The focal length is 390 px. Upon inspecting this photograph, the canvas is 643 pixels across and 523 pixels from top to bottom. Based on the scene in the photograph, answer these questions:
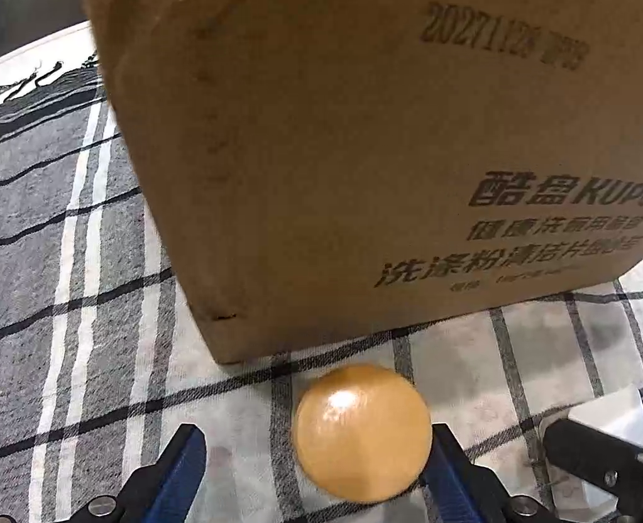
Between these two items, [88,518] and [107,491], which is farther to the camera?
[107,491]

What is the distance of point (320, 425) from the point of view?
0.317ft

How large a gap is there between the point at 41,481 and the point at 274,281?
0.421ft

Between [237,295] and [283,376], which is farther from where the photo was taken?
[283,376]

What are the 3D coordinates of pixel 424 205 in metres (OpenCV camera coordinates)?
(0.022, -0.013, 0.082)

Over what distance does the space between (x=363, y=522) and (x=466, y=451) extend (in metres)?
0.05

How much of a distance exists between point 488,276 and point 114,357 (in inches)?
5.82

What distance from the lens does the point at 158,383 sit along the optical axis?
135mm

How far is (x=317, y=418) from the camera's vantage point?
0.10 metres

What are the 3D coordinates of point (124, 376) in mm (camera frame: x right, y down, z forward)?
(-79, 43, 135)

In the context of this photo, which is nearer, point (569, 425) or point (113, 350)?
point (569, 425)

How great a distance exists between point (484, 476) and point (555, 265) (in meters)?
0.09

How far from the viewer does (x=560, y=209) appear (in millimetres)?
94

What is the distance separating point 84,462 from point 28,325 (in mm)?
72

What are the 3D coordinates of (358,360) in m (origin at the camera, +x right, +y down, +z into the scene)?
(0.015, 0.039, 0.148)

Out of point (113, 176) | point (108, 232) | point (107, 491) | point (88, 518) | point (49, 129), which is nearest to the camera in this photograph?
point (88, 518)

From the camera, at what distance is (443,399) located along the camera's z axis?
0.466 feet

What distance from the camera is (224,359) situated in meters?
0.13

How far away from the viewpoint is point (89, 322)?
145 mm

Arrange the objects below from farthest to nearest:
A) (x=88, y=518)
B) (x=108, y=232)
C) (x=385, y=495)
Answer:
(x=108, y=232)
(x=385, y=495)
(x=88, y=518)

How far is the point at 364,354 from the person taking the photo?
0.15m

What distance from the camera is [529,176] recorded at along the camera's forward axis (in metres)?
0.08

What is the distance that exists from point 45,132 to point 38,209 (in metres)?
0.09
